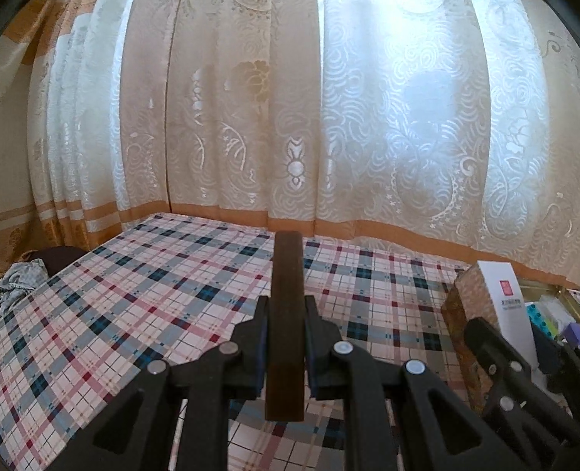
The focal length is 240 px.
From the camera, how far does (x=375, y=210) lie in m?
0.377

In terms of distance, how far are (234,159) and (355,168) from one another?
0.665 feet

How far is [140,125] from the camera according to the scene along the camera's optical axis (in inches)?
14.67

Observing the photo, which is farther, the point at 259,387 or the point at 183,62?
the point at 183,62

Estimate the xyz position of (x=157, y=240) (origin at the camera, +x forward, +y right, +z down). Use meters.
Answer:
(0.361, -0.229, 0.007)

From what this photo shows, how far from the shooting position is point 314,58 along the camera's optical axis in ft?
0.862

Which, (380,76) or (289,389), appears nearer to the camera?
(289,389)

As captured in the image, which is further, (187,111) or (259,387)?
(187,111)

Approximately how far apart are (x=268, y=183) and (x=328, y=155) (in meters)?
0.111

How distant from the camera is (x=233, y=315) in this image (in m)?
0.226

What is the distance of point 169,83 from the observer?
13.31 inches

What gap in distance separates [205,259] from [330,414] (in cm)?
25.7

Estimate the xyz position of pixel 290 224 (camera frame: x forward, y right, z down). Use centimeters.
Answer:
(40.1, 0.2, -1.9)

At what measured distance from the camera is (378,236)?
15.14 inches

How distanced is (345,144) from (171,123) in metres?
0.323

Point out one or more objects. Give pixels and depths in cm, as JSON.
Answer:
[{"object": "plaid-cloth table", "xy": [137, 308], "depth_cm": 21.6}, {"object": "thin dark-brown wooden slat", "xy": [288, 308], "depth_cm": 10.4}]

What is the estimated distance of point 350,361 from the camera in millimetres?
70

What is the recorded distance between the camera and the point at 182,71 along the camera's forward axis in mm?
323
